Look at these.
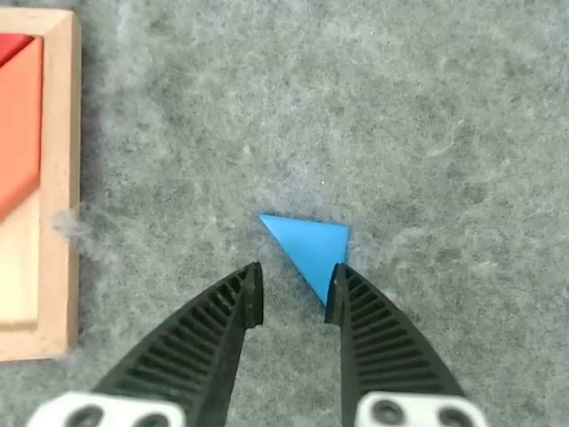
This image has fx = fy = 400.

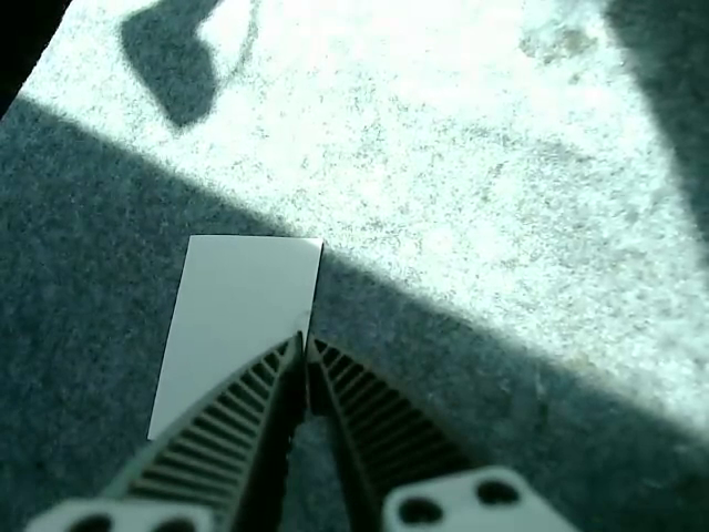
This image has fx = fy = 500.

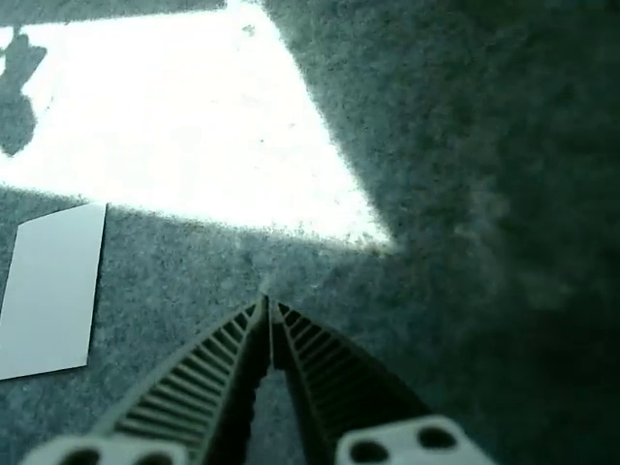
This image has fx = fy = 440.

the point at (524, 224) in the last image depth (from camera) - 0.153m
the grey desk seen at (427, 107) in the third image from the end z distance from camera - 0.170m
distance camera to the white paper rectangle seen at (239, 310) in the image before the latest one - 0.209m
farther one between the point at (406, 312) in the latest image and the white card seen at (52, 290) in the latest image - the white card seen at (52, 290) in the latest image
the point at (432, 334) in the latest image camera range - 0.151m
